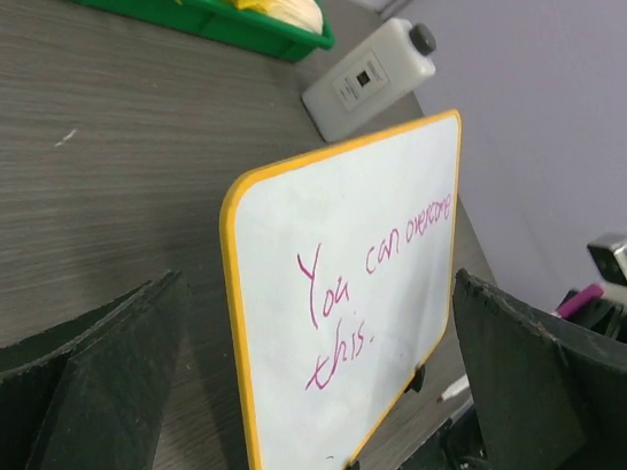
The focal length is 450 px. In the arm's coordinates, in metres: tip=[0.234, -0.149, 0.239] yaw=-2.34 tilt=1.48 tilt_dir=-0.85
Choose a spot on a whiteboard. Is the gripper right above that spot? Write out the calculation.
Whiteboard: at (335, 233)
Going straight down, the gripper lands at: (81, 397)
Offset right in the picture ≈ 0.089 m
Offset up in the picture ≈ 0.094 m
Picture right, in the arm's axes = (cos(yaw), sin(yaw)) = (cos(-2.34), sin(-2.34)) = (-0.696, -0.718)
Picture up, in the arm's axes = (-sin(yaw), cos(yaw)) = (0.718, -0.696)
Move = offset right × picture right + offset up × picture up = 0.089 × (-0.696, -0.718) + 0.094 × (0.718, -0.696) = (0.006, -0.129) m
Goal = tip + move = (0.234, -0.149) + (0.006, -0.129) = (0.240, -0.278) m
Length of the move = √(0.006² + (-0.129)²) = 0.129 m
Lined up (within 0.02 m)? 0.129 ≥ 0.02, so no
